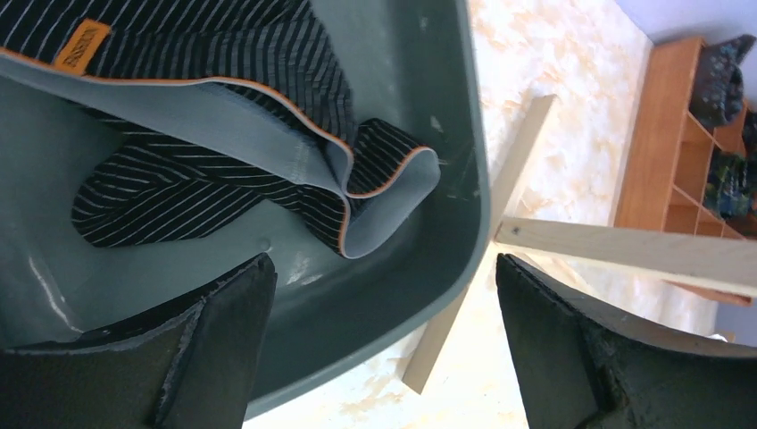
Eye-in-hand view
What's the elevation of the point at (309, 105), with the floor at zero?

6.8 cm

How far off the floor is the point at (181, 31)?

3.8 cm

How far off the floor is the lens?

23.1 cm

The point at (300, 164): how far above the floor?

4.5 cm

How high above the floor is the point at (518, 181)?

2.3 cm

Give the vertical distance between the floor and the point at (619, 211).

0.0 cm

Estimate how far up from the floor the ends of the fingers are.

10.6 cm

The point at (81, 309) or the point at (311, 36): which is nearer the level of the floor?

the point at (81, 309)

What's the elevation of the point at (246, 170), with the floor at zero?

3.4 cm

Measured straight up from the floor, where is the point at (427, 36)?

3.7 cm

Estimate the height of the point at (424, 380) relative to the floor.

2.0 cm

